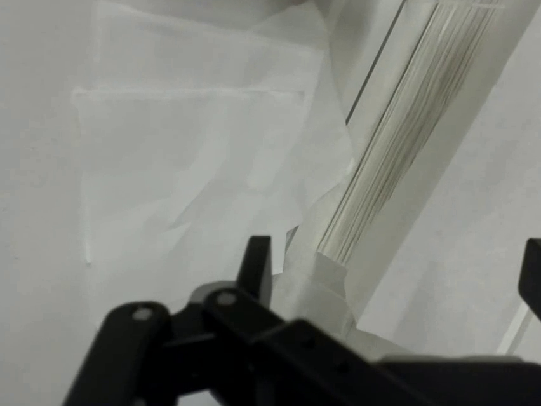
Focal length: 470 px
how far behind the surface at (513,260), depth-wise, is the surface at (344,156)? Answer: around 0.16 meters
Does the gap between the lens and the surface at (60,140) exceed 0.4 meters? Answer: no
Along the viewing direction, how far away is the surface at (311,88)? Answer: around 0.31 meters
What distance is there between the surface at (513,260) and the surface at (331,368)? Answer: around 0.15 meters
